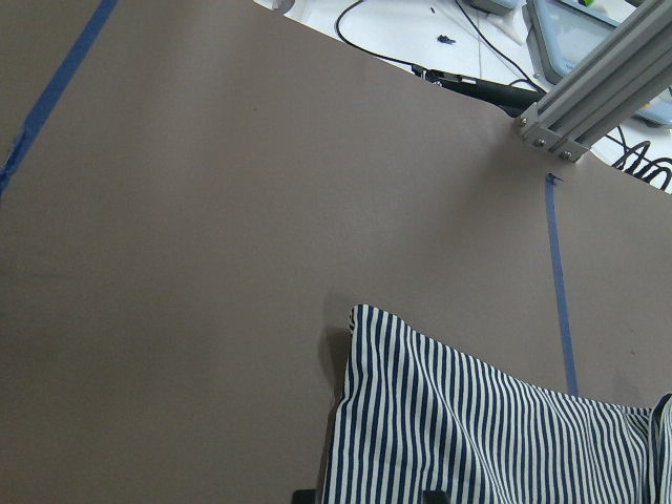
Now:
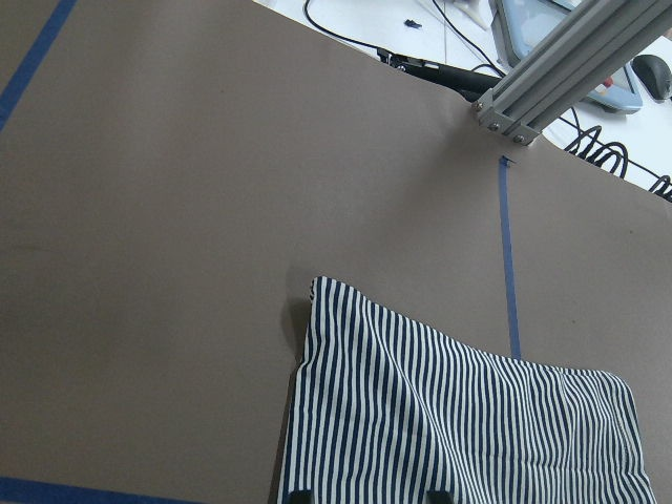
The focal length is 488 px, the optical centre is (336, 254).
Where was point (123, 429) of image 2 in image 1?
[148, 476]
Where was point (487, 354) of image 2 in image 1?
[542, 390]
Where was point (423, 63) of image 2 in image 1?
[460, 78]
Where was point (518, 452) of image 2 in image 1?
[581, 502]
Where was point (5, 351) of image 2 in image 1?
[24, 387]
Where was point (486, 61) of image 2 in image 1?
[522, 76]
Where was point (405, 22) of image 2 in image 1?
[438, 38]
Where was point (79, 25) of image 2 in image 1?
[109, 43]
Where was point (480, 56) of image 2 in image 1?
[516, 70]
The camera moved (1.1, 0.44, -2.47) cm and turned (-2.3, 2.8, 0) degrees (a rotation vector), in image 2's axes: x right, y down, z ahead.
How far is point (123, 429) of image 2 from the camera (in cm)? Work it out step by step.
Same point in image 1: (148, 476)
Lens distortion: small
Without the rotation = (148, 476) rotated by (2.3, -2.8, 0) degrees = (124, 457)
Disparity in y = 457 − 429 = 28 px
Pixels from centre = 457 − 254 = 203 px
Depth = (focal length × move down − pixels from centre × move ahead) / disparity = (488 × 0.44 − 203 × (-2.47)) / 28 = (214.72 − (-501.41)) / 28 = 716.13 / 28 = 25.6 cm
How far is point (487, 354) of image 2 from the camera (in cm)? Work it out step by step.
Same point in image 1: (542, 390)
Lens distortion: small
Without the rotation = (542, 390) rotated by (2.3, -2.8, 0) degrees = (513, 367)
Disparity in x = 513 − 487 = 26 px
Pixels from centre = 513 − 336 = 177 px
Depth = (focal length × move right − pixels from centre × move ahead) / disparity = (488 × 1.1 − 177 × (-2.47)) / 26 = (536.8 − (-437.19)) / 26 = 973.99 / 26 = 37.5 cm
